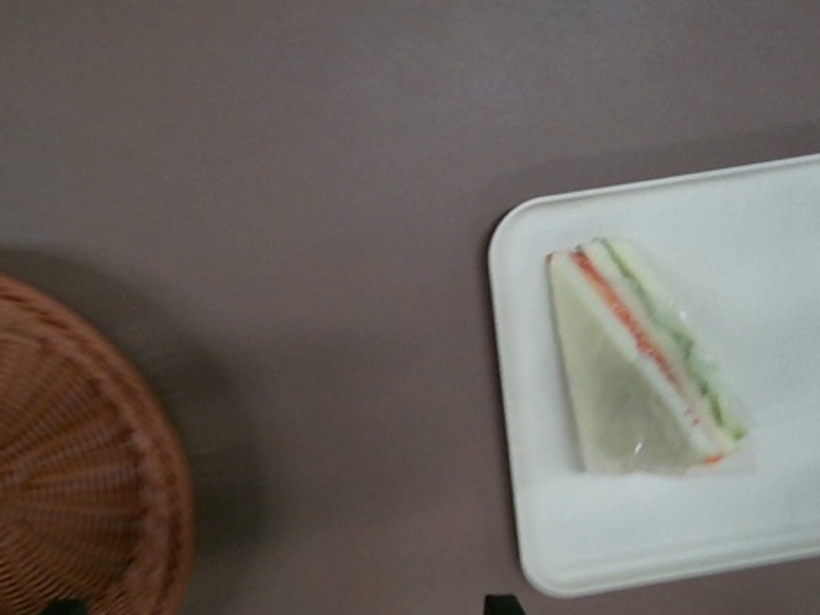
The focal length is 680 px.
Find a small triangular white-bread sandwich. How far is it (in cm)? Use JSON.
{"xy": [652, 410], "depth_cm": 43.9}
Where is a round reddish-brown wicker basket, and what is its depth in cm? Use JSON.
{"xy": [0, 475], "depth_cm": 41.9}
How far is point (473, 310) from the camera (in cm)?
42.0
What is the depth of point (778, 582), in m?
0.480
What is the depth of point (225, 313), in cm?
41.3
